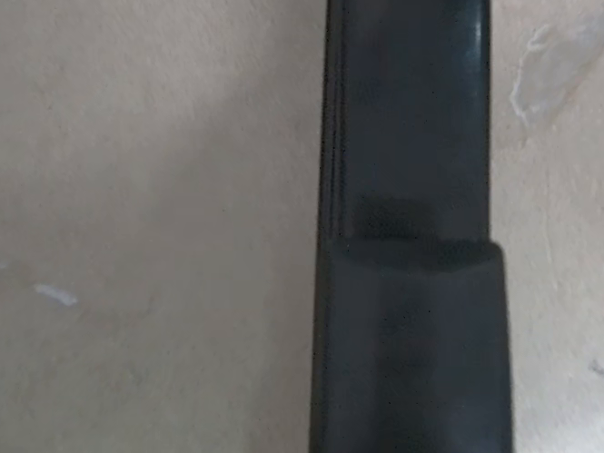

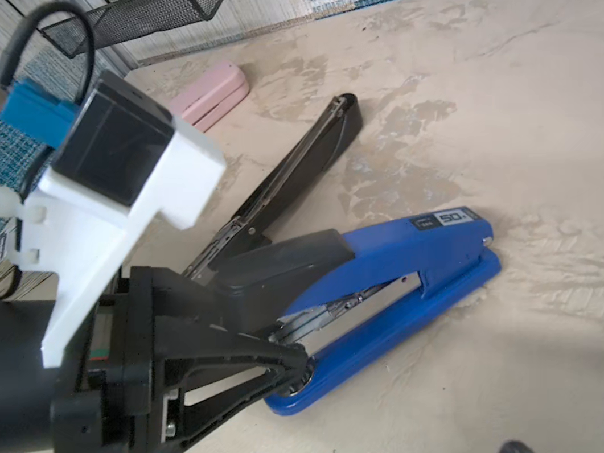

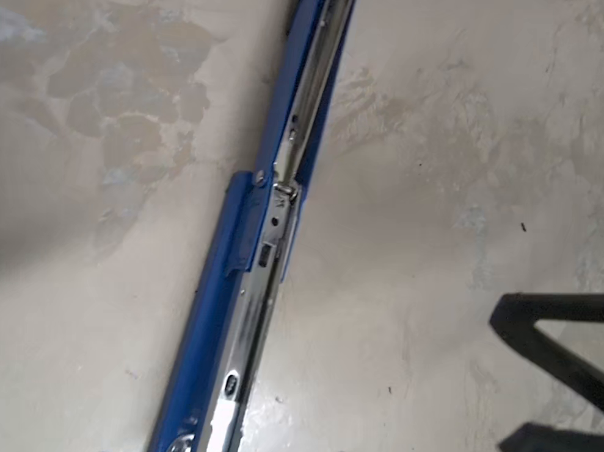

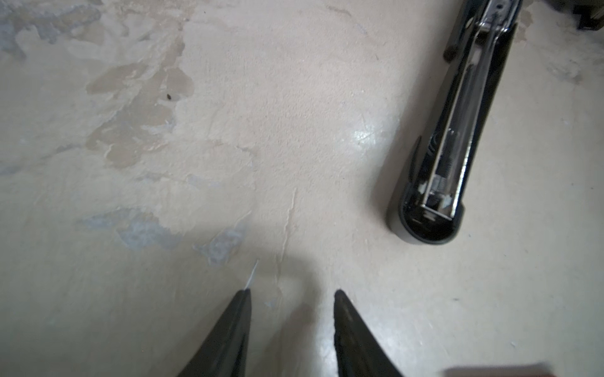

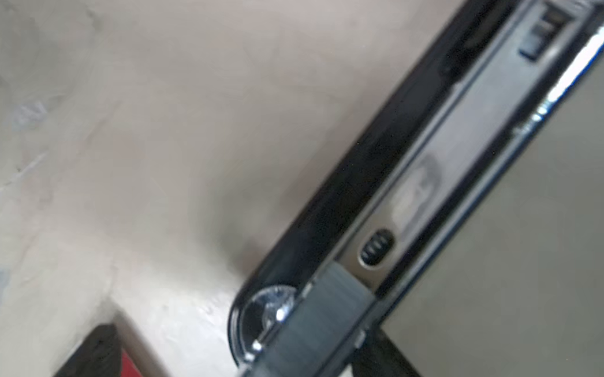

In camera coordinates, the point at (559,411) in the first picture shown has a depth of 0.128 m.
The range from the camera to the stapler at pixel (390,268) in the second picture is 0.187 m.
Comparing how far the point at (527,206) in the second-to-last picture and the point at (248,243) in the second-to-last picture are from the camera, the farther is the point at (527,206) in the second-to-last picture.
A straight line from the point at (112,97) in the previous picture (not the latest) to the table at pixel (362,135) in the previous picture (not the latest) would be 0.137 m long.
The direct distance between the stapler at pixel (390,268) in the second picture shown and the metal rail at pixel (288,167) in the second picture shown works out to 0.163 m.
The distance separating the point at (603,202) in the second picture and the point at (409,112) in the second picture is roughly 0.169 m.
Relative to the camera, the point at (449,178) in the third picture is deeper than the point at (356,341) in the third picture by 0.048 m.
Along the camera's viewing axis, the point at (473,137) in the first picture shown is 0.092 m out.
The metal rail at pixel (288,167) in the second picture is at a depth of 0.326 m.
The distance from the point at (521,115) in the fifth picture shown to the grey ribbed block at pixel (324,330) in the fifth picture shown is 0.060 m.
